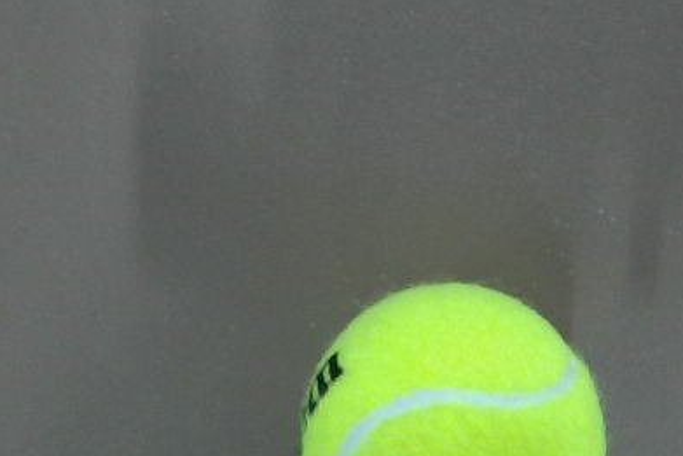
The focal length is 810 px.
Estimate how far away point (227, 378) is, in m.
0.217
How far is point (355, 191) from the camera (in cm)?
21.3
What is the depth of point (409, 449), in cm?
15.2
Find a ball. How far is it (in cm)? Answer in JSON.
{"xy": [451, 427], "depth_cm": 15.3}
